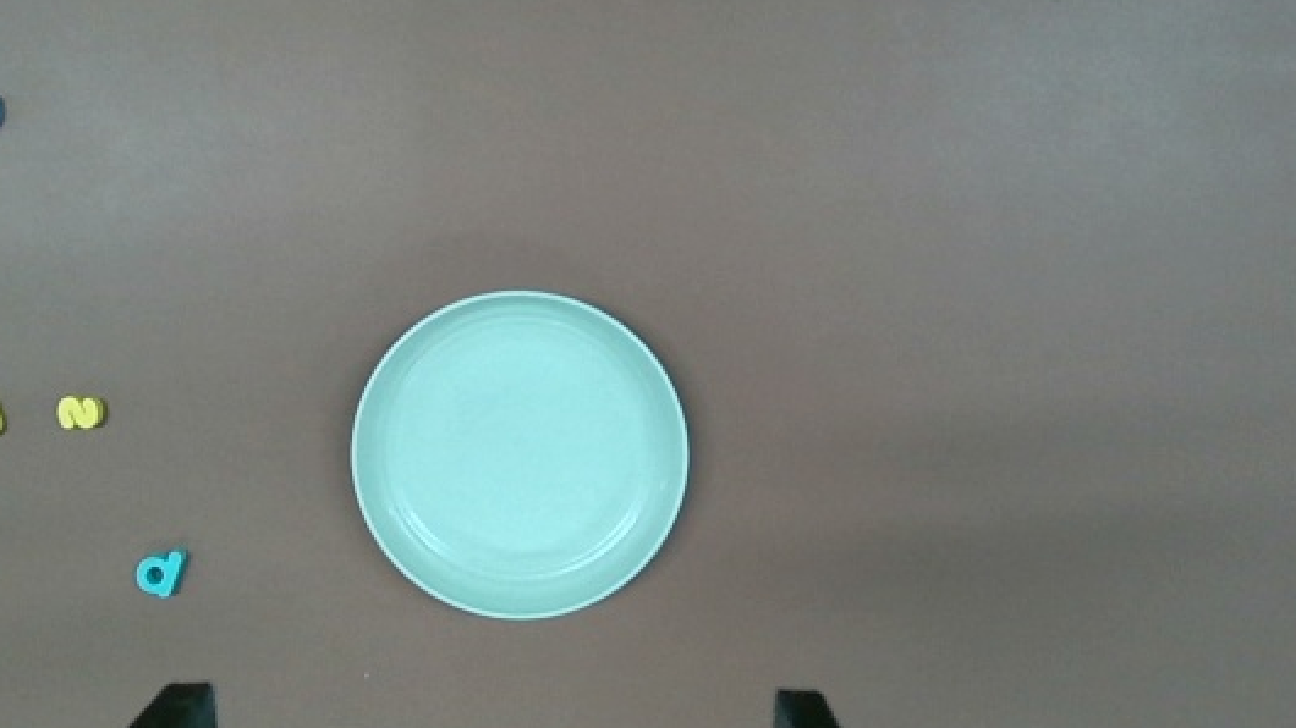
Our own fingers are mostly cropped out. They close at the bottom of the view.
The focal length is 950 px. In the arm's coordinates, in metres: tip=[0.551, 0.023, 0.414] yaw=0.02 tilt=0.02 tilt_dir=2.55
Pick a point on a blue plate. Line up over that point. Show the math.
Blue plate: at (519, 426)
Spot straight below the gripper: (553, 396)
Error right in the image ≈ -0.021 m
Error up in the image ≈ -0.019 m
Image right, in the arm's axes = (cos(yaw), sin(yaw)) = (cos(0.02), sin(0.02)) = (1.000, 0.020)
Image up, in the arm's axes = (-sin(yaw), cos(yaw)) = (-0.020, 1.000)
Move = error right × image right + error up × image up = -0.021 × (1.000, 0.020) + (-0.019) × (-0.020, 1.000) = (-0.021, -0.019) m
Goal = tip + move = (0.551, 0.023) + (-0.021, -0.019) = (0.530, 0.004) m
Distance to move = √((-0.021)² + (-0.019)²) = 0.028 m
Lined up already (within 0.02 m)? 0.028 ≥ 0.02, so no
